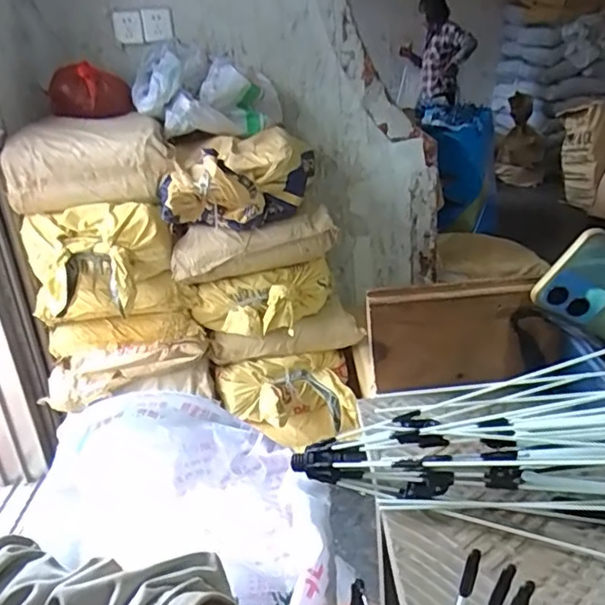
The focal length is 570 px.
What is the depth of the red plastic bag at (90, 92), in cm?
161.7
